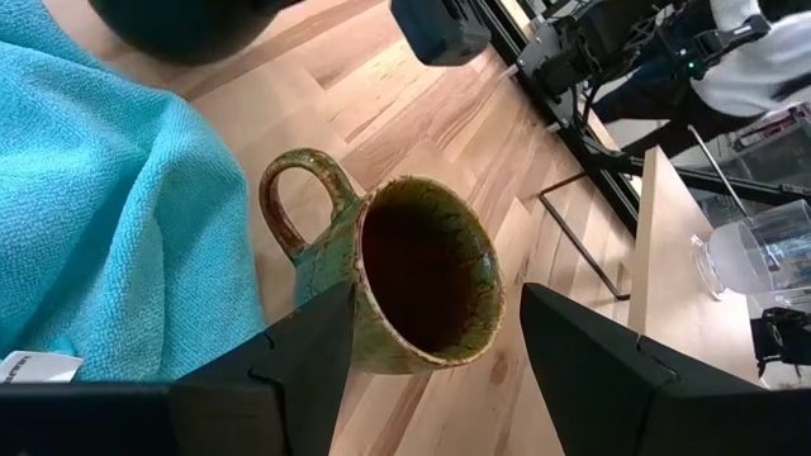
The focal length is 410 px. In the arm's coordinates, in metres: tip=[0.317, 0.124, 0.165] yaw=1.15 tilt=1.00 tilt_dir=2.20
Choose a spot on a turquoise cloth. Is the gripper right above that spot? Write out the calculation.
Turquoise cloth: at (131, 295)
Where the gripper would land: (233, 377)
Gap right in the image ≈ -0.064 m
Gap up in the image ≈ 0.026 m
Image right, in the arm's axes = (cos(yaw), sin(yaw)) = (cos(1.15), sin(1.15)) = (0.408, 0.913)
Image up, in the arm's axes = (-sin(yaw), cos(yaw)) = (-0.913, 0.408)
Move = gap right · image right + gap up · image up = -0.064 · (0.408, 0.913) + 0.026 · (-0.913, 0.408) = (-0.050, -0.048) m
New position = tip + move = (0.317, 0.124) + (-0.050, -0.048) = (0.267, 0.076) m
Length of the move = √((-0.050)² + (-0.048)²) = 0.069 m
Lined up (within 0.02 m)? 0.069 ≥ 0.02, so no
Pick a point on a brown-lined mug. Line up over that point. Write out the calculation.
Brown-lined mug: at (403, 245)
Where the gripper would land: (233, 377)
Gap right in the image ≈ 0.074 m
Gap up in the image ≈ 0.081 m
Image right, in the arm's axes = (cos(yaw), sin(yaw)) = (cos(1.15), sin(1.15)) = (0.408, 0.913)
Image up, in the arm's axes = (-sin(yaw), cos(yaw)) = (-0.913, 0.408)
Move = gap right · image right + gap up · image up = 0.074 · (0.408, 0.913) + 0.081 · (-0.913, 0.408) = (-0.044, 0.101) m
New position = tip + move = (0.317, 0.124) + (-0.044, 0.101) = (0.273, 0.225) m
Length of the move = √((-0.044)² + 0.101²) = 0.110 m
Lined up already (within 0.02 m)? 0.110 ≥ 0.02, so no
